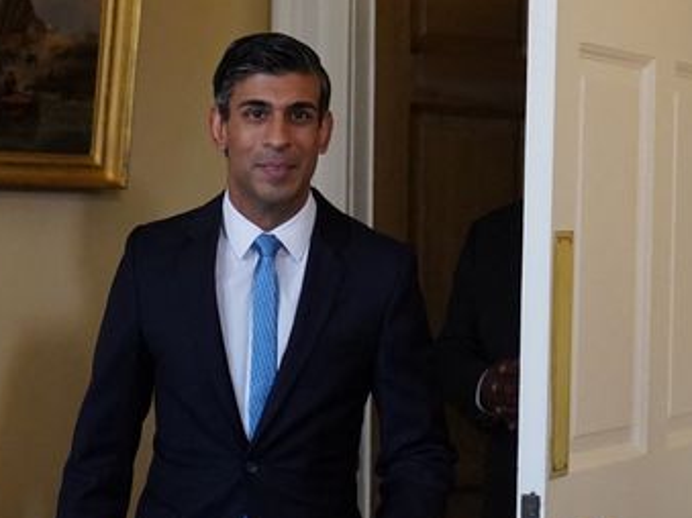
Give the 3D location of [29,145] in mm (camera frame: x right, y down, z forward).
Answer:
(-695, -249, 4527)

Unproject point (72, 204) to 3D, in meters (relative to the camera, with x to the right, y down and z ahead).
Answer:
(-0.62, -0.12, 4.68)

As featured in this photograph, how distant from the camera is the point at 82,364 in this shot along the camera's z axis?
470 centimetres

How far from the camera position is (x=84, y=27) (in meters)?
4.58

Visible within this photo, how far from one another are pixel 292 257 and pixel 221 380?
0.84 feet

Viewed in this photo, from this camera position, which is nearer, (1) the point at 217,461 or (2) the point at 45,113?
(1) the point at 217,461

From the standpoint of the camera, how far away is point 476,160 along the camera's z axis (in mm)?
5324

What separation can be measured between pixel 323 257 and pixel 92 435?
20.8 inches

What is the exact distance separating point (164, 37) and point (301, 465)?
61.0 inches

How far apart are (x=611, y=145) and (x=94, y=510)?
1.14m

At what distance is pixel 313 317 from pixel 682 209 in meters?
0.73

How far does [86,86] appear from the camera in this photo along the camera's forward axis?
15.1ft

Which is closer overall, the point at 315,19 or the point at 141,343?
the point at 141,343

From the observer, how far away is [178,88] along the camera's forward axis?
4.90 meters

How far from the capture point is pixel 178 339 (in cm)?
370

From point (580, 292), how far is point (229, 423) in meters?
0.67

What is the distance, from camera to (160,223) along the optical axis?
3825 millimetres

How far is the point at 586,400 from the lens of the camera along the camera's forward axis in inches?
137

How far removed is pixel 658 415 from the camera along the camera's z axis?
3.76 meters

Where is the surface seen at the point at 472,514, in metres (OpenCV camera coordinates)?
(0.33, 0.67, 5.39)

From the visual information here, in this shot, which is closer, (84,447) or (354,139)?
(84,447)
